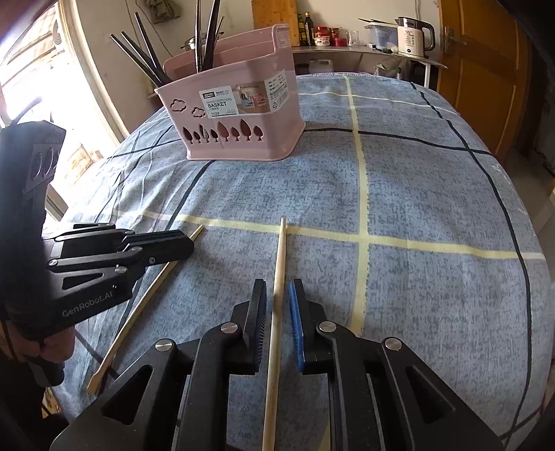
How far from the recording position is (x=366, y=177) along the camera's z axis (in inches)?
6.83

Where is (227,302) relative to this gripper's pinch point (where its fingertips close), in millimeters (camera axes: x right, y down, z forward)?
(-33, 9, 3)

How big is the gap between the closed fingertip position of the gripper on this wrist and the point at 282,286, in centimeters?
0.5

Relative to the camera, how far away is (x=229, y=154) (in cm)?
23.2

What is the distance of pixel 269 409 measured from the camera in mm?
87

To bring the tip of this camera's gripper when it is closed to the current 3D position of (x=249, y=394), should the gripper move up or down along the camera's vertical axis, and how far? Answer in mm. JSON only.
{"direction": "down", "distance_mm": 55}

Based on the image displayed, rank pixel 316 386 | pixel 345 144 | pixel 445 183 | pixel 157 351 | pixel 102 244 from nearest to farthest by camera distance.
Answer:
pixel 157 351 → pixel 316 386 → pixel 102 244 → pixel 445 183 → pixel 345 144

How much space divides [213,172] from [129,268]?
0.145 m

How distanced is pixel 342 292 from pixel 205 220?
0.126m

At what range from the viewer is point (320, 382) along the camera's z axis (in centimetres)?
9.3

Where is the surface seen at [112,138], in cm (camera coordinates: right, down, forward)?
(-111.4, -64.0, 102.7)

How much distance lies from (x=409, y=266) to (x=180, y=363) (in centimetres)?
13.9

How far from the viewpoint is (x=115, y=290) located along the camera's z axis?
8.7cm

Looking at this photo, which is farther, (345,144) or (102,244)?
(345,144)

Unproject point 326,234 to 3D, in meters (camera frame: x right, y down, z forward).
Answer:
(0.036, 0.001, 0.148)

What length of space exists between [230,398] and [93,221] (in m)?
0.299

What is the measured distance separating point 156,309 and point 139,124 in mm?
1501

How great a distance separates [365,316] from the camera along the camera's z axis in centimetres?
11.0

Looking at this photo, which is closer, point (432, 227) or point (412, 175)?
point (432, 227)

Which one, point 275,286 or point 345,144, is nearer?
point 275,286

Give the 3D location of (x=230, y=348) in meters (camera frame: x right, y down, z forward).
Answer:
(-0.017, 0.043, 0.071)

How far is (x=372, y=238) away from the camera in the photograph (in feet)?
0.455

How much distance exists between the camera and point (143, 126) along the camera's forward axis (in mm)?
445

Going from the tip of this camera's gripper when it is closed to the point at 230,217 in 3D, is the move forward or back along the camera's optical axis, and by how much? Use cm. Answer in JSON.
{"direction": "forward", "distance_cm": 4.7}

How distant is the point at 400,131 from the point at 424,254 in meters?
0.178

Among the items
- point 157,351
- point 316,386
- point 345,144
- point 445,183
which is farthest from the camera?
point 345,144

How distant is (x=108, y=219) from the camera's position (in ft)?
0.717
